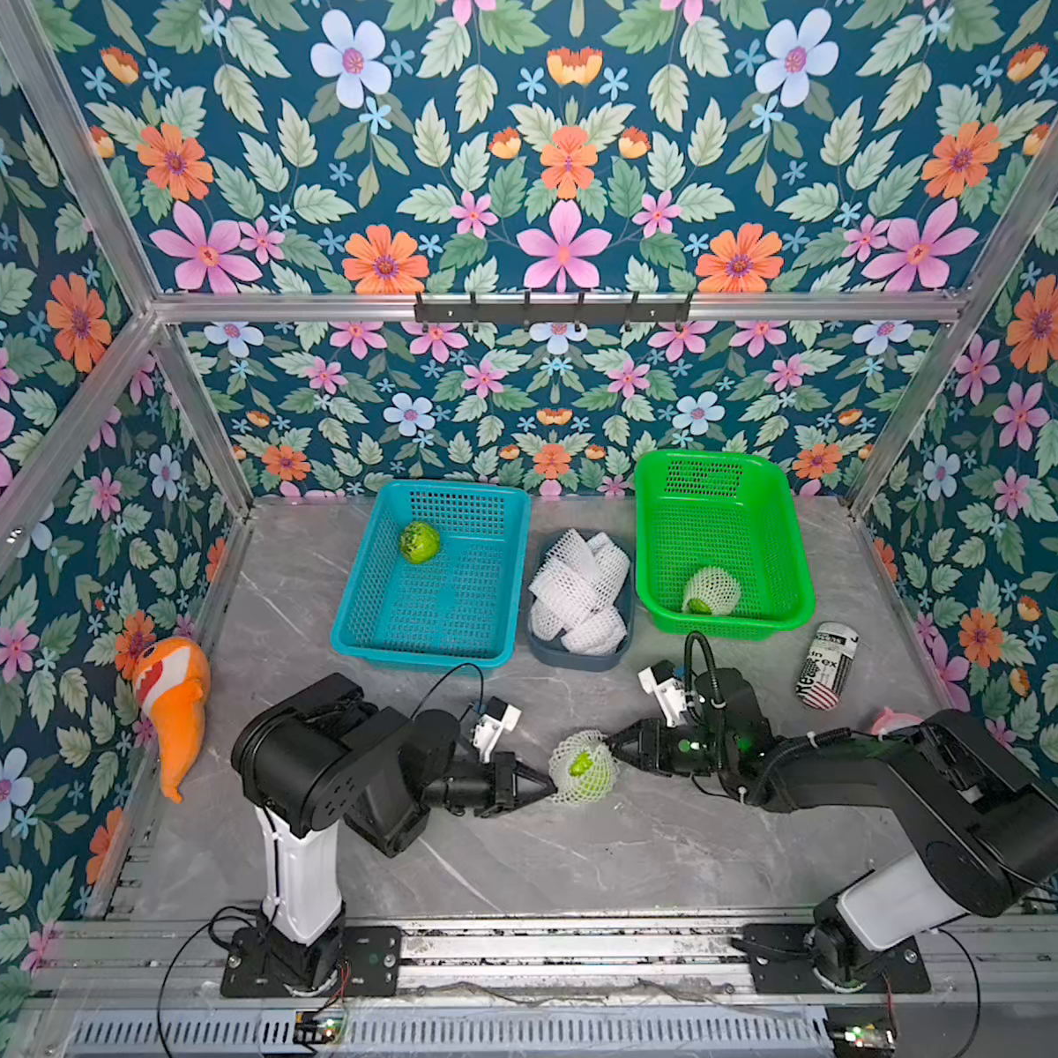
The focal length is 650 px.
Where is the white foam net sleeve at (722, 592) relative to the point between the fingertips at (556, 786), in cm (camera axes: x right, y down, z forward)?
26.5, -25.0, 14.3
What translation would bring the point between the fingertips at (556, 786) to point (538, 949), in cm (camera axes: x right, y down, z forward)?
-2.7, 16.1, -9.1
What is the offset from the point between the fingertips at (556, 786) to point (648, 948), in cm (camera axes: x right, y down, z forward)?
10.3, 16.1, -9.1
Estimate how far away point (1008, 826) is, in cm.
46.1
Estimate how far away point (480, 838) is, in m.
0.85
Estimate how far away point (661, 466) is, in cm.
117.0
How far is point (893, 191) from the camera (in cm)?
84.0
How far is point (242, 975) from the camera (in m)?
0.74
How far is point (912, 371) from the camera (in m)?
1.05
